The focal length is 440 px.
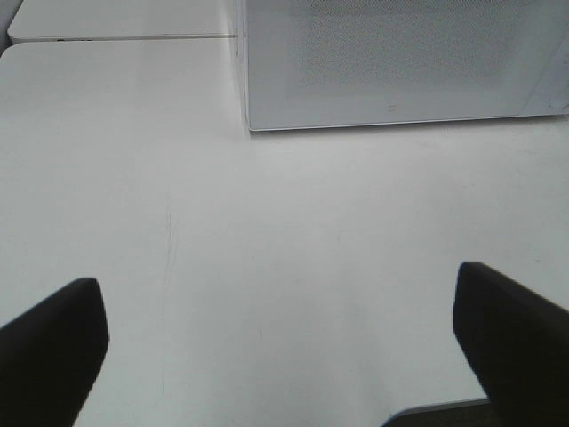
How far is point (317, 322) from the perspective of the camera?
391 millimetres

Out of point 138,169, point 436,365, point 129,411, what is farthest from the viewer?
point 138,169

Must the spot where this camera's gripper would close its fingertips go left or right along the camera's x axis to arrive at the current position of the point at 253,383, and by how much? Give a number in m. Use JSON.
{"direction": "left", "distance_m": 0.023}

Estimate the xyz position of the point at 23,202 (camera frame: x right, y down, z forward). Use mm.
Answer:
(-274, 9, 468)

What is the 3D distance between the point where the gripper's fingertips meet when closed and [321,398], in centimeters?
26.4

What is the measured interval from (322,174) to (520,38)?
26.0 cm

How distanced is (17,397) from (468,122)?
0.597 m

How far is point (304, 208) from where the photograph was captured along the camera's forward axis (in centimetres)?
47.6

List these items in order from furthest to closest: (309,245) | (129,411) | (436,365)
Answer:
(309,245) → (436,365) → (129,411)

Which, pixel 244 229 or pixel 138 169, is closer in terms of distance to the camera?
pixel 244 229

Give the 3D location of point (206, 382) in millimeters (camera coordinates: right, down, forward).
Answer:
(-61, 151, 354)

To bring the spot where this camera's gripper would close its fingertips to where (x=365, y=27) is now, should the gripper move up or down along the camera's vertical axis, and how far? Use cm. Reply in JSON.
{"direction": "up", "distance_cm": 20.2}

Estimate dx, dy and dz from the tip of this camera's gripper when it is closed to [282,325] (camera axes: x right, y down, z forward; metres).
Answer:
(0.000, 0.084, 0.267)

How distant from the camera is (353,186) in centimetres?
50.1

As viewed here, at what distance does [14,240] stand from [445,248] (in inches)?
16.94

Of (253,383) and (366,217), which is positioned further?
(366,217)

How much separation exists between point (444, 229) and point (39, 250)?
408 mm

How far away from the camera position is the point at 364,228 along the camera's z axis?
18.19 inches

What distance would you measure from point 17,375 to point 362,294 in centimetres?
35.5

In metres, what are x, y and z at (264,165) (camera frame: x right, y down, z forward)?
(-0.022, -0.033, 0.518)

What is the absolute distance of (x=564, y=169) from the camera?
532mm

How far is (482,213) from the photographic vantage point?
48.1 cm

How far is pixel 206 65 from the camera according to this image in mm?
653

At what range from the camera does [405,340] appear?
38.3 cm

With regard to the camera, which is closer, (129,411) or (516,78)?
(129,411)

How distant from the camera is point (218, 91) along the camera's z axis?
61.1 centimetres

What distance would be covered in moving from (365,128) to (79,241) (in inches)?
14.18
